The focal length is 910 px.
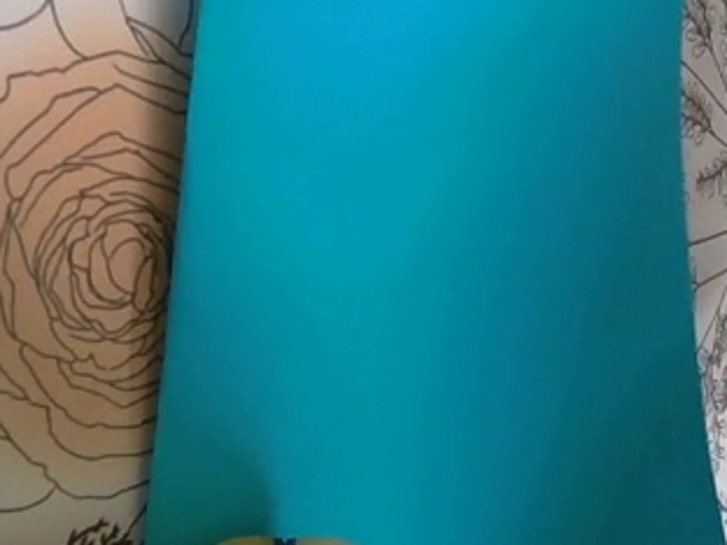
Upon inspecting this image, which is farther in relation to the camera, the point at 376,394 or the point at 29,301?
the point at 376,394

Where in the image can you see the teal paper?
[422, 154]

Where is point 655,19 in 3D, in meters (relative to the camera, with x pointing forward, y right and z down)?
(0.152, 0.047, -0.041)

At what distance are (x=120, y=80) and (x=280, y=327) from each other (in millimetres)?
34

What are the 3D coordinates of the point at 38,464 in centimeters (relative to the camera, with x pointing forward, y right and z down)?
(7.8, -2.9, 1.7)

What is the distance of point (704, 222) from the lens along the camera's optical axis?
17.3 centimetres

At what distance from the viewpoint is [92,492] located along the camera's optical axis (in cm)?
8.2

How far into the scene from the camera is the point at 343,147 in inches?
4.23

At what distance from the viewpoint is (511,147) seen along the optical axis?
13.0 cm

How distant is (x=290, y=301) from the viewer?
0.103m

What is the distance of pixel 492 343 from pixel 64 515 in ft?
0.225

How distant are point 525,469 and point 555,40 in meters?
0.063

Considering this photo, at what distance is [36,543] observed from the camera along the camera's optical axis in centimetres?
7.8

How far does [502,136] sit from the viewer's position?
0.128 meters

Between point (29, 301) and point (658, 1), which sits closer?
point (29, 301)

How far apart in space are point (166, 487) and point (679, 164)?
0.111 meters

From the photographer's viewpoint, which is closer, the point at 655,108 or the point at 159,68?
the point at 159,68

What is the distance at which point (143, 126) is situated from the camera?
0.276 ft
